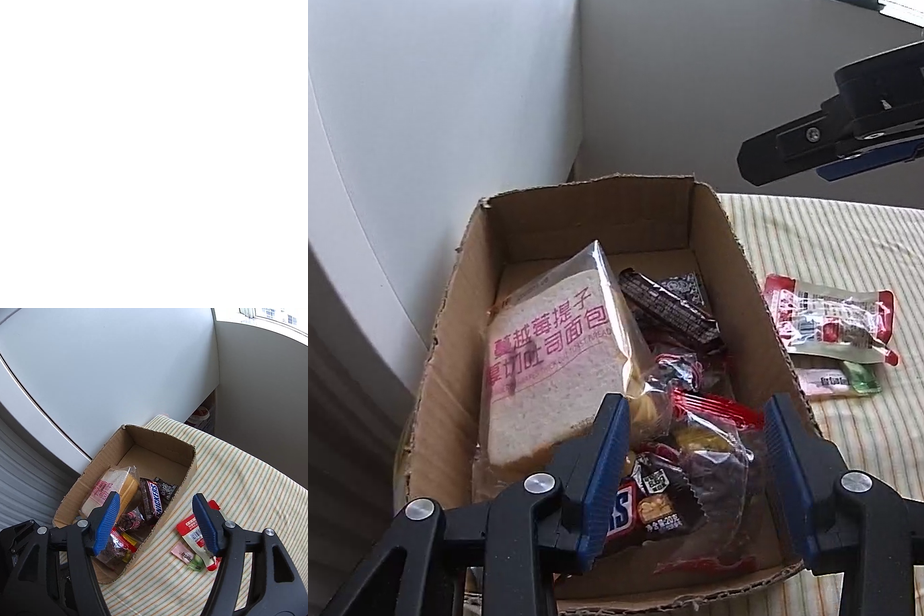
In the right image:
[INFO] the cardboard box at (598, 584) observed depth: 16 centimeters.
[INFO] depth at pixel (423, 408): 17 centimeters.
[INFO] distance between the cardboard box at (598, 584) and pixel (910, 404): 21 centimeters.
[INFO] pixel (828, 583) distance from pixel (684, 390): 12 centimeters.
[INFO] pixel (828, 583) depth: 15 centimeters.
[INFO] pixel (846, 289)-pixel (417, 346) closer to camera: Pixel (417, 346).
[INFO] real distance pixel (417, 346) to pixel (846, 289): 30 centimeters.
